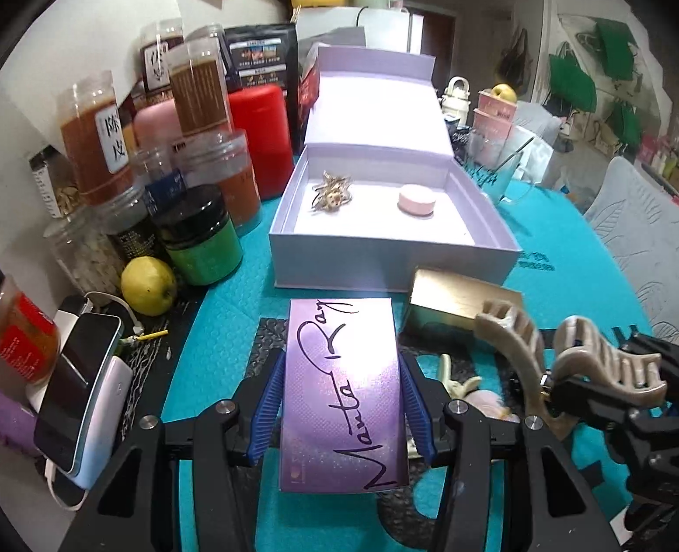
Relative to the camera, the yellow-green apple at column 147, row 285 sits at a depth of 7.3 in.
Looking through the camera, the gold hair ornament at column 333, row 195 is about 12.2 in away.
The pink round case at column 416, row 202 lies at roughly 12.3 in from the camera.
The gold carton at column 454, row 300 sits 7.3 in from the camera.
